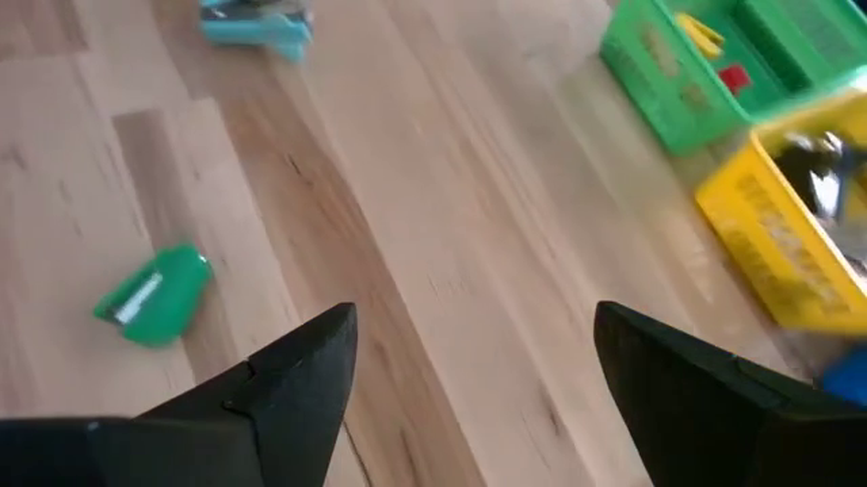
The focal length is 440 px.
In a selfie-style mirrored version of this photo, is the teal-and-white stapler at pixel <258, 25> on the left side?
No.
Nudging the small green stapler at pixel <153, 294> sideways with fingers on its right side in the camera's view: toward the gripper or away from the gripper?
Away from the gripper.
Reading the image line by line, starting at the top like a page of text, which of the small green stapler at pixel <153, 294> or the teal-and-white stapler at pixel <258, 25> comes later?
The small green stapler.
Tearing strips off a print of this image starting at its bottom, which of the teal-and-white stapler at pixel <258, 25> or the small green stapler at pixel <153, 294> is torn away first?
The small green stapler.
